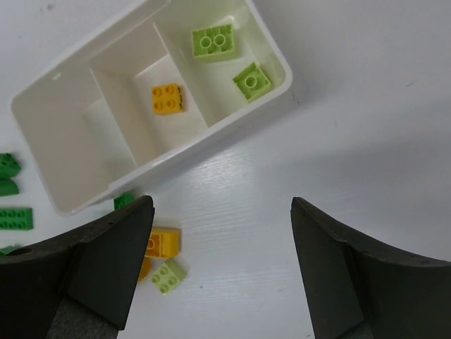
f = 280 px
If a grasp were aimed at the exact centre of this view, on which side of the white tray at (97, 140) would the gripper close, left or right? -> right
Splitting the image down the middle and listing items per half, on which half's list, left or right, does the white tray at (97, 140) not appear? -> right
If this photo were flipped top-to-bottom, on which side would the long green brick at (17, 219) appear, right or left? -> left
